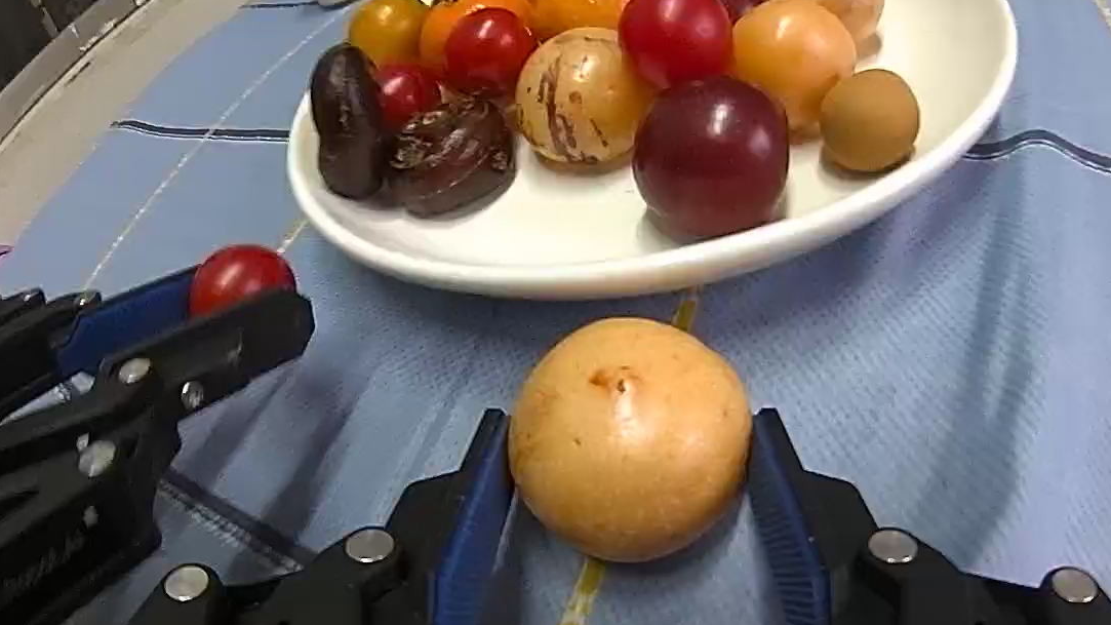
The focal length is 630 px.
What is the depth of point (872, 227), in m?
0.160
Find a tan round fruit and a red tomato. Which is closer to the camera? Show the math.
Tan round fruit: at (629, 430), depth ≈ 10.0 cm
Red tomato: at (236, 273), depth ≈ 12.7 cm
Depths: 10.0 < 12.7
Closer to the camera: tan round fruit
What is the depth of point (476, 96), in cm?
19.4
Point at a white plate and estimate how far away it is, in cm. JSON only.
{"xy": [561, 236], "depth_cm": 17.4}
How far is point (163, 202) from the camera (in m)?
0.274
